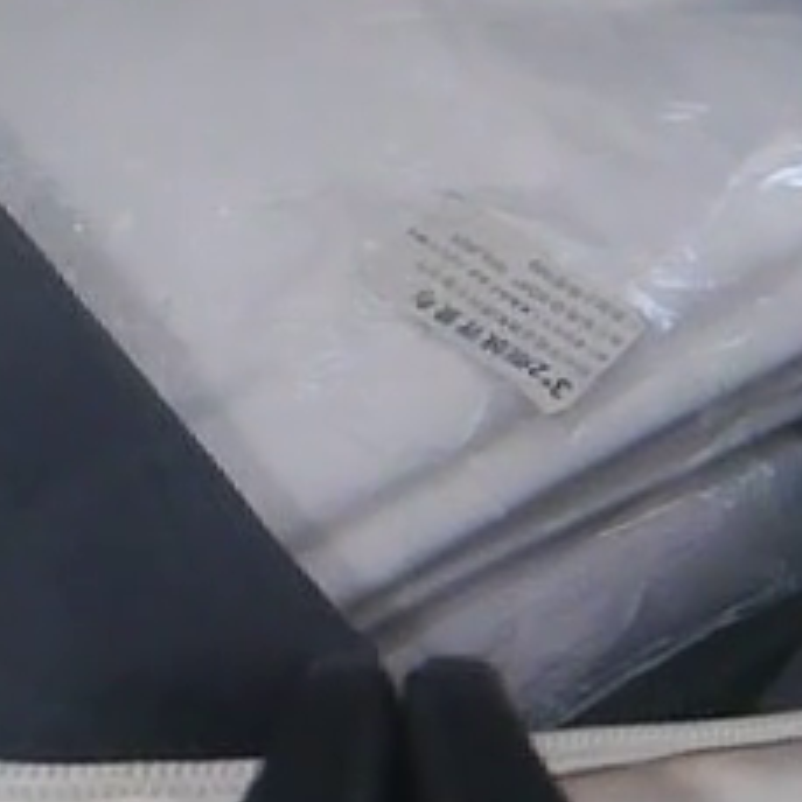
- Length of the white paper label located at (467, 271)? Reply in plain English.
- Approximately 0.047 metres.
